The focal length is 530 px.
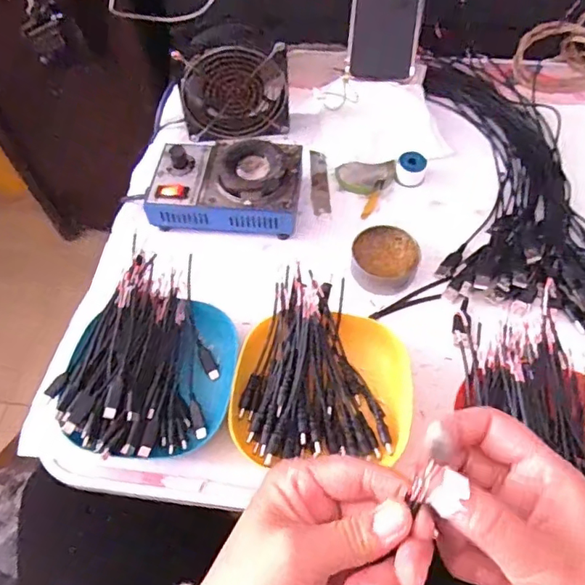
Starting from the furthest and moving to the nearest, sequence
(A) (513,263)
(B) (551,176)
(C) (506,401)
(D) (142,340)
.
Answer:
1. (B) (551,176)
2. (A) (513,263)
3. (D) (142,340)
4. (C) (506,401)

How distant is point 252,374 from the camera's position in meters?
0.43

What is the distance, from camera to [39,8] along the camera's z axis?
69.5cm

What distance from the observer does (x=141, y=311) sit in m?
0.45

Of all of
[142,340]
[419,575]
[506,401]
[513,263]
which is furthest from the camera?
[513,263]

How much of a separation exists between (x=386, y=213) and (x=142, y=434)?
321mm

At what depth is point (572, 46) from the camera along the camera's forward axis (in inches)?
25.23

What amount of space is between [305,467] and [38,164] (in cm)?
90.3

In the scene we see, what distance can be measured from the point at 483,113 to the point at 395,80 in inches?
4.35

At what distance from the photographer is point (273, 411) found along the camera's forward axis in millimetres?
411

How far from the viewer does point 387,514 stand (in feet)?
0.79

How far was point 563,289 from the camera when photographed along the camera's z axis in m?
0.48

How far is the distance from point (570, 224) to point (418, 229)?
147 mm

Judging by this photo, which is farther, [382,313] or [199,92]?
[199,92]

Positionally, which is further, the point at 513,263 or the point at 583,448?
the point at 513,263

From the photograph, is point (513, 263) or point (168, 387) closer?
point (168, 387)

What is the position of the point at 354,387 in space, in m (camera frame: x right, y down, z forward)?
(0.052, 0.079, 0.440)

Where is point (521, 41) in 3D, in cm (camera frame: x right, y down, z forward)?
(27.8, -30.5, 64.3)

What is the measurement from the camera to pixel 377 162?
23.10 inches

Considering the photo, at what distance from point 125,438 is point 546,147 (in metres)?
0.52

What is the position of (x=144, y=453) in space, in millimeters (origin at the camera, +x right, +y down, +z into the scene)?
(-113, 123, 405)

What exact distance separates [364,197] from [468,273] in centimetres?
14.2

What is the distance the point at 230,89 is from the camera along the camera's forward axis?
1.881 ft
